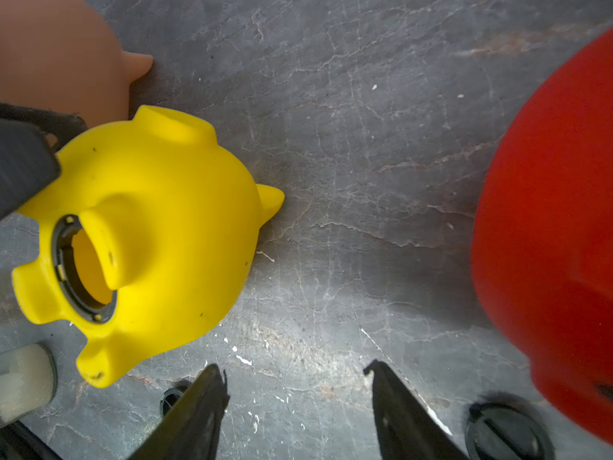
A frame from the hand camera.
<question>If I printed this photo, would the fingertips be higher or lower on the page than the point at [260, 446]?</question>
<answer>Higher.</answer>
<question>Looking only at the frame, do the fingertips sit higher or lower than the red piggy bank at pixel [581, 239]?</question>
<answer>Lower.</answer>
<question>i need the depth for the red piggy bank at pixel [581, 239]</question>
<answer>About 0.056 m.</answer>
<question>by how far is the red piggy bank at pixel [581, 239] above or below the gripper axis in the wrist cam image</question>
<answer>Up: 0.061 m.</answer>
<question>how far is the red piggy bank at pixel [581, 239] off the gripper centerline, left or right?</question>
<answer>Right: 0.062 m.</answer>
